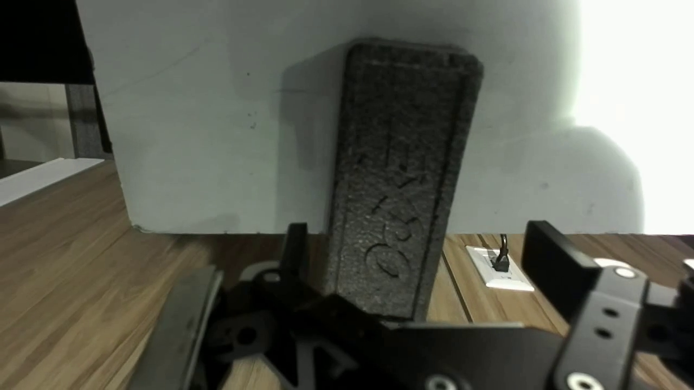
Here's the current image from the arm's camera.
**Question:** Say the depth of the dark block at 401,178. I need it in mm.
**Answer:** roughly 156 mm

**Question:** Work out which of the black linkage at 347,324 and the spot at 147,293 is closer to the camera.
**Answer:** the black linkage at 347,324

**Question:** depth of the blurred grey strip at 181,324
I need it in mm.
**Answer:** roughly 92 mm

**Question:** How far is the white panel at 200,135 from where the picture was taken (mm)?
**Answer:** roughly 186 mm

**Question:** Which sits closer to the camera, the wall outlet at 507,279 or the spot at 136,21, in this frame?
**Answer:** the spot at 136,21

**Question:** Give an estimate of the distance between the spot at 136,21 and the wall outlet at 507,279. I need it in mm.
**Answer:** roughly 673 mm

